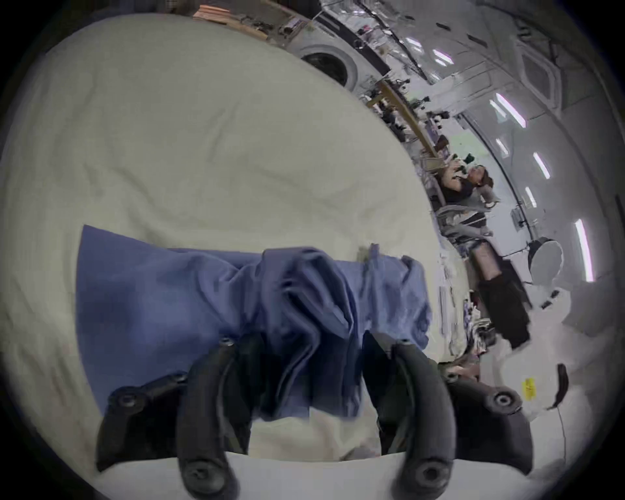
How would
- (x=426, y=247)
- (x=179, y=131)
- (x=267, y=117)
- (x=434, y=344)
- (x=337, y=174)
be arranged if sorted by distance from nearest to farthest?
(x=179, y=131)
(x=267, y=117)
(x=337, y=174)
(x=434, y=344)
(x=426, y=247)

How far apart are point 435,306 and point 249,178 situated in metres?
0.548

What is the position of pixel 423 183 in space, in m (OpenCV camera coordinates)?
(0.912, -0.552, 1.282)

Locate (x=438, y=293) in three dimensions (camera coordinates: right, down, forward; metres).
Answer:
(0.405, 0.136, 0.497)

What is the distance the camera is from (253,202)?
0.158 metres

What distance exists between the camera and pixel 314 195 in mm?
218

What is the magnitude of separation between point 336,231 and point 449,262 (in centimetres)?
74.3

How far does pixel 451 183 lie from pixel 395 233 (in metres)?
1.354

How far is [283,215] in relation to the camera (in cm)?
17.8

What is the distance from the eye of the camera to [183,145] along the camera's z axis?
0.404 feet

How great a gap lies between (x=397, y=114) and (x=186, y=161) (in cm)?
561.4

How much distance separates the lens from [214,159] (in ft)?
0.467

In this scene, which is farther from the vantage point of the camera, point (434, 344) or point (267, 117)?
point (434, 344)

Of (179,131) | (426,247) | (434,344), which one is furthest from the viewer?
(426,247)

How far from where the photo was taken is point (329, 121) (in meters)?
0.340

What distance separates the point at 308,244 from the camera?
0.619 feet

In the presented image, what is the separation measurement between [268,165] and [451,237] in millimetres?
2374

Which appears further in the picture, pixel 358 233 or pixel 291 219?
pixel 358 233

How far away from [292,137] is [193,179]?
6.36 inches

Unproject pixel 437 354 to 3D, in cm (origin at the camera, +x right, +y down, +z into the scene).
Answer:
(34.8, 29.1, 39.0)

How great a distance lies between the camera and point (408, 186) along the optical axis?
0.611 metres

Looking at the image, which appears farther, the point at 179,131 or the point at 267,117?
the point at 267,117

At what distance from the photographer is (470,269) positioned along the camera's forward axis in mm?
2516
